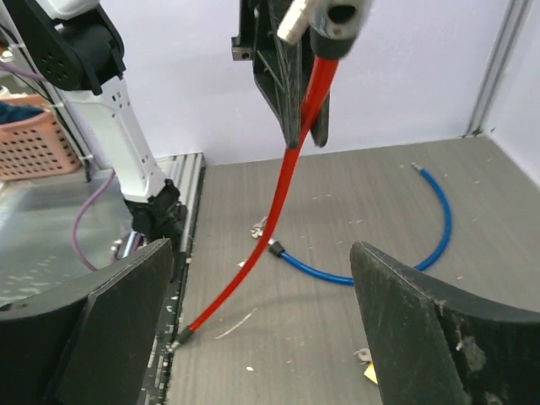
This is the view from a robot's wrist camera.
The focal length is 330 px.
Compare pixel (518,315) with pixel (244,285): which one is closer to the camera?
Answer:
pixel (518,315)
Compare pixel (163,367) with pixel (15,162): which one is closer to the camera?
Answer:
pixel (163,367)
Compare pixel (279,379) with pixel (147,177): which one is closer to the camera?
Answer:
pixel (279,379)
Pixel (79,188) is how far from the camera? A rough figure will do.
Answer:
roughly 85cm
Calculate the distance from pixel (79,188) to pixel (163,367). A rough figure will do.
Answer:
roughly 57cm
